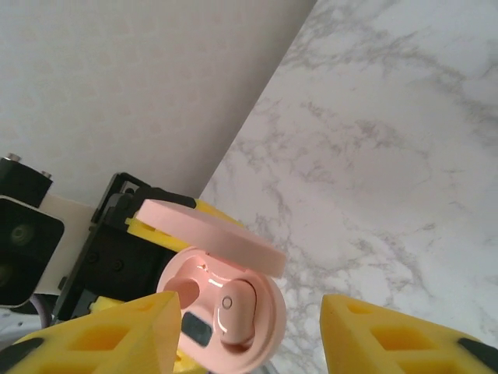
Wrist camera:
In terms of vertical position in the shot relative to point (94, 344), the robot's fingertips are further up.
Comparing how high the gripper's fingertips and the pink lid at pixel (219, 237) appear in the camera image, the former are lower.
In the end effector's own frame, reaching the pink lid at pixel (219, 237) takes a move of 1.0 centimetres left, 2.1 centimetres up and 0.5 centimetres forward.
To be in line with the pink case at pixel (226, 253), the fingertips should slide 0.8 centimetres left.
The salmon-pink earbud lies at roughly 10.6 centimetres from the camera.
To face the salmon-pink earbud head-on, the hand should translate 0.6 centimetres left and 1.0 centimetres down.
